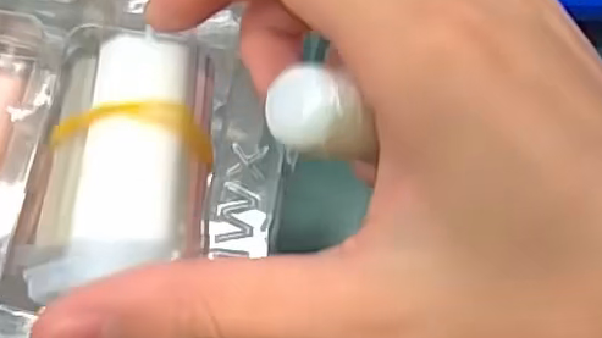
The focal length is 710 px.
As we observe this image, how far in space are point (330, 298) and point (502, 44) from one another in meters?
0.06

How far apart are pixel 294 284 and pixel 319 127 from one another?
0.03m

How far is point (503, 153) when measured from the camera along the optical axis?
0.12 m

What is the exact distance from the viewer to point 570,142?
127 millimetres

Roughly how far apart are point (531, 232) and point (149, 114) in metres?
0.09

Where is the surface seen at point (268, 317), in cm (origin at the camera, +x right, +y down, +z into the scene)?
(-0.6, 2.8, 13.3)

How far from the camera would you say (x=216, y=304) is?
132 millimetres

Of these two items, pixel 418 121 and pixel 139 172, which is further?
pixel 139 172

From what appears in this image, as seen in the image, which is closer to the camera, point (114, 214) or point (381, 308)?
point (381, 308)

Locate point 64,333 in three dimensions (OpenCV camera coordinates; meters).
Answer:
(-0.042, 0.029, 0.130)

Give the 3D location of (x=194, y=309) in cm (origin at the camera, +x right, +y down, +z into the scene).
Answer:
(-1.9, 2.6, 13.2)

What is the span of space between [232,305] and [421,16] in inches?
2.49

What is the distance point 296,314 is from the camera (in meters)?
0.13

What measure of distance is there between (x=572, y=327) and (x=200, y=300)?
0.07 metres

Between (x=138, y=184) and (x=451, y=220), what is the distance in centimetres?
7.1

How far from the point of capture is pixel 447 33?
124 millimetres

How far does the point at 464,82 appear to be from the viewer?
12.3cm

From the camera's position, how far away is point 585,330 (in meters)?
0.13

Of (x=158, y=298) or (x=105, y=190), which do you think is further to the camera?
(x=105, y=190)

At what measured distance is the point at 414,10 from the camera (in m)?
0.12

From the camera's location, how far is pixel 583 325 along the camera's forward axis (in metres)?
0.13
